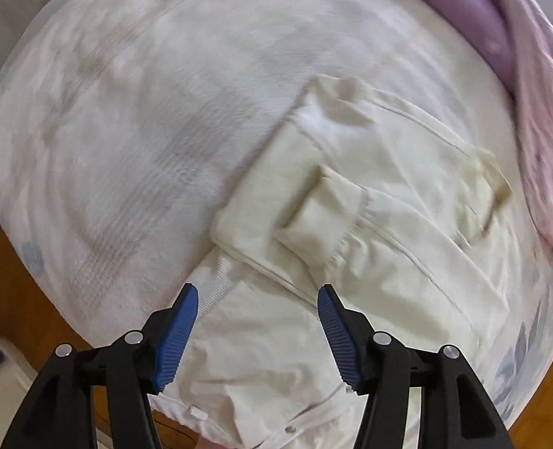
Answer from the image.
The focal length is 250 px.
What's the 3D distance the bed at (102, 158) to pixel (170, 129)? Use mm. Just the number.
100
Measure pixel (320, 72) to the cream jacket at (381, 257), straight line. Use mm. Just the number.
248
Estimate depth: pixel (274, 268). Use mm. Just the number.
280
